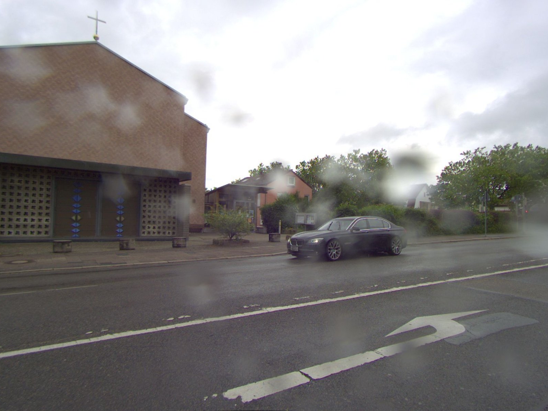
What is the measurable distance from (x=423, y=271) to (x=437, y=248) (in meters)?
6.65

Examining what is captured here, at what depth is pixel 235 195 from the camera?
30.6 metres

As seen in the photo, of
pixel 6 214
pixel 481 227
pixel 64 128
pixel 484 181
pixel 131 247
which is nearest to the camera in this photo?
pixel 131 247

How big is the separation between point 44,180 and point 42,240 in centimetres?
340

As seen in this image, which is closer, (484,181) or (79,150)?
(79,150)

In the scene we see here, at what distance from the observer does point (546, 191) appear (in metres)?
46.2

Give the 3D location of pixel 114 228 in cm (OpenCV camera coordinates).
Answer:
(-905, 128, 1863)

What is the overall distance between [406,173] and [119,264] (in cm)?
4672

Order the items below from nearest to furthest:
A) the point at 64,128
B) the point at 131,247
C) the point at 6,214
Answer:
the point at 131,247, the point at 6,214, the point at 64,128

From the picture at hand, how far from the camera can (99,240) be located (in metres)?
16.3

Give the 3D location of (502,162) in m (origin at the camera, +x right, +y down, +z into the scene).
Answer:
(33.46, -6.02, 51.50)

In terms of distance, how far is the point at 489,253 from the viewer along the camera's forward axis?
39.9ft

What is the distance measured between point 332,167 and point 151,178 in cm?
3551

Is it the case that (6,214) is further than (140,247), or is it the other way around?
(6,214)

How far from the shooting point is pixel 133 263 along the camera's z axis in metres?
10.0

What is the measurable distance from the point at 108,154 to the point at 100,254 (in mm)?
12468

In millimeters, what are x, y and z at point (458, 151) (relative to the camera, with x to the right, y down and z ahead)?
(29023, -8106, 54913)

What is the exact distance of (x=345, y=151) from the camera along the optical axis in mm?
68776

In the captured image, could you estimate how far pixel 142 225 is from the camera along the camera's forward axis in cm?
1942

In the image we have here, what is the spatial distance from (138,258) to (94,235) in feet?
27.1

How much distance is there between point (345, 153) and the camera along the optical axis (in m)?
68.4

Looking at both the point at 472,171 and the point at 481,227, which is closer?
the point at 481,227

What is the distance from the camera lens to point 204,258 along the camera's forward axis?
11.4 m
